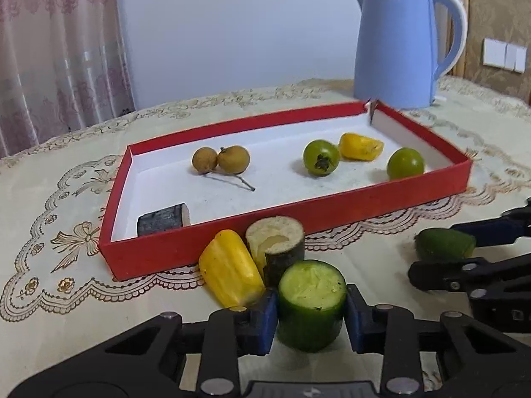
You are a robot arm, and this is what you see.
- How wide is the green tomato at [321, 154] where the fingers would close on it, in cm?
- Around 3 centimeters, I'd say.
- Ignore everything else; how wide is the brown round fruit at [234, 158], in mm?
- Roughly 31 millimeters.
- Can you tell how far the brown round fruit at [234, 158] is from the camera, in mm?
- Its depth is about 289 millimeters.
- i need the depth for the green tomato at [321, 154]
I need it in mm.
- The green tomato at [321, 154] sits about 284 millimeters away.
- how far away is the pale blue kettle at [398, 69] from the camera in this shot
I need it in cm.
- It's roughly 48 centimeters from the lens.
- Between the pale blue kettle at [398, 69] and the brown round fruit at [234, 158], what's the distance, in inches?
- My estimate is 14 inches.
